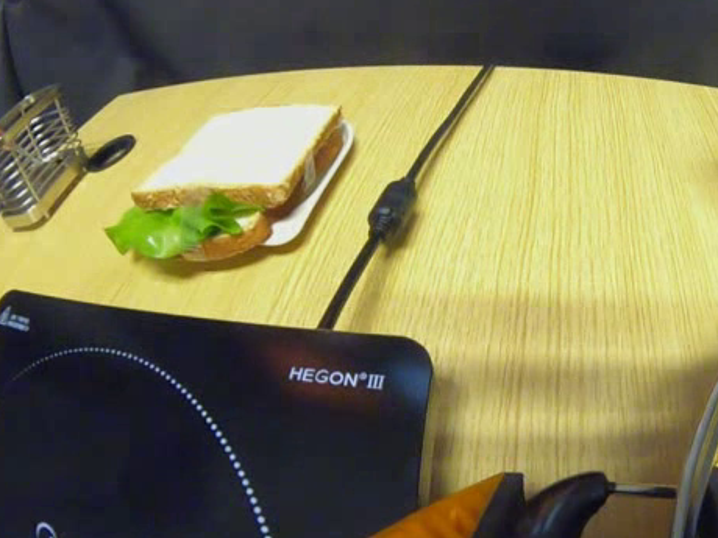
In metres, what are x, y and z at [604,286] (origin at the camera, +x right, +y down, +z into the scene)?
(0.106, 0.009, 0.197)

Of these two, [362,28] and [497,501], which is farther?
[362,28]

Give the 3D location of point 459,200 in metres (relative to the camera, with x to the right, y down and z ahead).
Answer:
(0.054, -0.042, 0.265)

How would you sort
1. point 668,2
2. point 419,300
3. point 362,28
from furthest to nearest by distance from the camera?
point 362,28 → point 668,2 → point 419,300

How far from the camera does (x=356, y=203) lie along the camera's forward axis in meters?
0.28

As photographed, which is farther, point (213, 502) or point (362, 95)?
point (362, 95)

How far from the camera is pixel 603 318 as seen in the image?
0.18 m

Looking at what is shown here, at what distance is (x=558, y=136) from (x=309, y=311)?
0.20m

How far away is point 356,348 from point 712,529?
0.383ft

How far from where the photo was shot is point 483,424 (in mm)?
167

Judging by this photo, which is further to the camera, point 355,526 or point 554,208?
point 554,208

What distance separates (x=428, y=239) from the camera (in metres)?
0.25

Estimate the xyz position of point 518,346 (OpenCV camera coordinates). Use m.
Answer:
(0.062, 0.035, 0.187)

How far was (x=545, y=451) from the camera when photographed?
0.501 feet

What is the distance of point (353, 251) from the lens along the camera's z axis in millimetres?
252

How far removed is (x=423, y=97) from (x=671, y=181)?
212mm

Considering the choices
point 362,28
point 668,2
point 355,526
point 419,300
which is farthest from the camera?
point 362,28

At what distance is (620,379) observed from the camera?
0.535 ft

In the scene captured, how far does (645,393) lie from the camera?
15.6 cm

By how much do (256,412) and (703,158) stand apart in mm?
294

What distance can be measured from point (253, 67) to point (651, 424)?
2.061 feet

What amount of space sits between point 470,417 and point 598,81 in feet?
1.10

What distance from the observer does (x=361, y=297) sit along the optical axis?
0.23m
